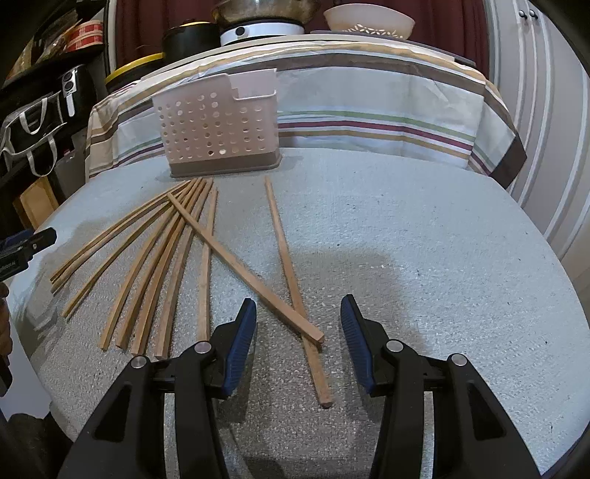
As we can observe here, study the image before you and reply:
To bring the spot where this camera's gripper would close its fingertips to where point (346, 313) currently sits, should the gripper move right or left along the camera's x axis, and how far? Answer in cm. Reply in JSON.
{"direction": "right", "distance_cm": 2.5}

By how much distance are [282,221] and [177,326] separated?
128 millimetres

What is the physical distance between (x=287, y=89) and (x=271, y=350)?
1.520ft

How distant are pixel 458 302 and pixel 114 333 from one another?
0.258 meters

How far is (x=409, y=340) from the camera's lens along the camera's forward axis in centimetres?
11.6

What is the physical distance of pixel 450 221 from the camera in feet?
0.661

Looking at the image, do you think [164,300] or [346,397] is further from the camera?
[164,300]

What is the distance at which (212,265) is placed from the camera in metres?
0.170

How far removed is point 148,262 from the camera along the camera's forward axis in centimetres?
17.5

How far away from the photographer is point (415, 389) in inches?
2.12

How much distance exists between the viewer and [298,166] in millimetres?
304

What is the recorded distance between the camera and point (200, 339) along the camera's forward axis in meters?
0.122

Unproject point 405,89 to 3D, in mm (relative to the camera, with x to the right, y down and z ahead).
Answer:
(214, -315, 327)

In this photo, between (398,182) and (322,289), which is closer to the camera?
(322,289)

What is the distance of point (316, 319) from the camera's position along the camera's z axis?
5.24 inches

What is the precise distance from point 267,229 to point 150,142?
59.0 cm

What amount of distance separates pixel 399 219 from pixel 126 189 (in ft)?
1.400

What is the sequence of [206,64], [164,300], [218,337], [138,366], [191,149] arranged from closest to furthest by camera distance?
[138,366]
[218,337]
[164,300]
[191,149]
[206,64]

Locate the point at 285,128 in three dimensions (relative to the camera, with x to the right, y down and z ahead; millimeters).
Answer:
(-25, -259, 439)

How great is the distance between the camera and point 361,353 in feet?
0.268

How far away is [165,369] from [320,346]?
0.274 feet

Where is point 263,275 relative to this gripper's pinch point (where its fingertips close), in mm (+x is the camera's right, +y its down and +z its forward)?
(-25, -17, 32)

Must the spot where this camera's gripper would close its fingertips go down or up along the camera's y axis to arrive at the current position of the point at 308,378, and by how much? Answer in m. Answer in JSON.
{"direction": "down", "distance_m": 0.033}

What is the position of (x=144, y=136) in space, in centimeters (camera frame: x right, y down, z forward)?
(-45.6, -33.5, 49.8)

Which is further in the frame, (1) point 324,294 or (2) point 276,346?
(1) point 324,294

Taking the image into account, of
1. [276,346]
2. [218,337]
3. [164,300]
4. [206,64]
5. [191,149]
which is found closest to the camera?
[218,337]

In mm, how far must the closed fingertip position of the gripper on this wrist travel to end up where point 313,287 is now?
26
